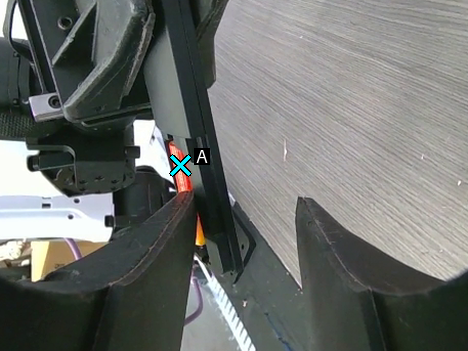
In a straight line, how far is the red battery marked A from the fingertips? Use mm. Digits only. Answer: 29
